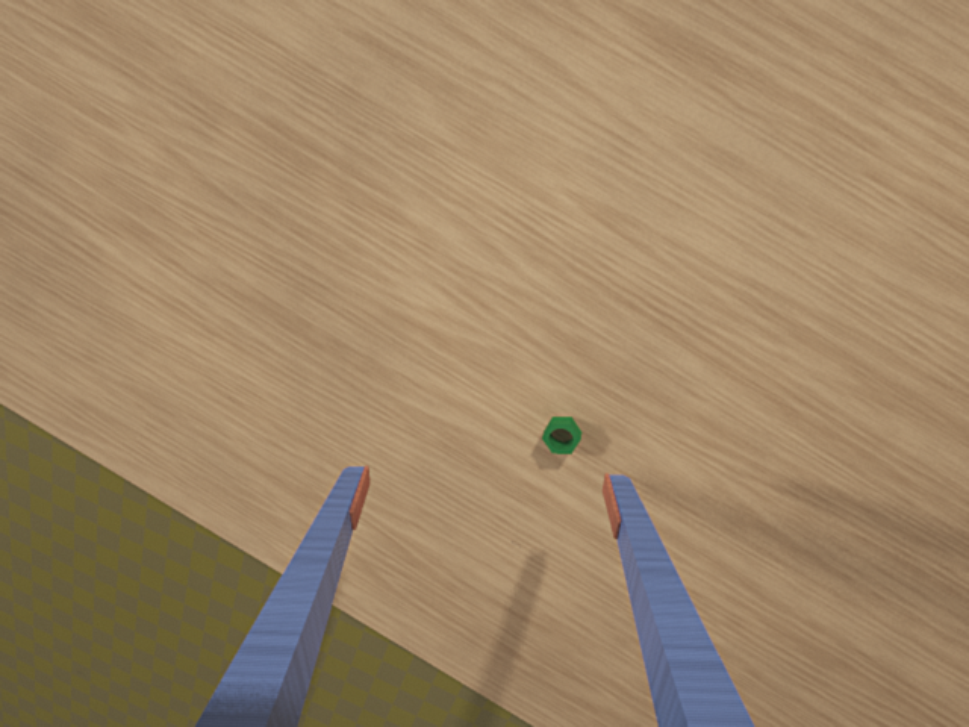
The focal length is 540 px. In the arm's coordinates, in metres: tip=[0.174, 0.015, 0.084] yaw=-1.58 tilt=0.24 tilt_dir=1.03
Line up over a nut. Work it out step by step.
Nut: at (562, 446)
Going straight down, the gripper lands at: (511, 415)
Offset right in the image ~ 0.015 m
Offset up in the image ~ -0.007 m
Image right, in the arm's axes = (cos(yaw), sin(yaw)) = (cos(-1.58), sin(-1.58)) = (-0.009, -1.000)
Image up, in the arm's axes = (-sin(yaw), cos(yaw)) = (1.000, -0.009)
Move = offset right * image right + offset up * image up = 0.015 * (-0.009, -1.000) + (-0.007) * (1.000, -0.009) = (-0.007, -0.015) m
New position = tip + move = (0.174, 0.015) + (-0.007, -0.015) = (0.167, 0.000) m
Distance to move = sqrt((-0.007)**2 + (-0.015)**2) = 0.017 m
Lined up before the move (within 0.02 m)? 0.017 < 0.02, so yes
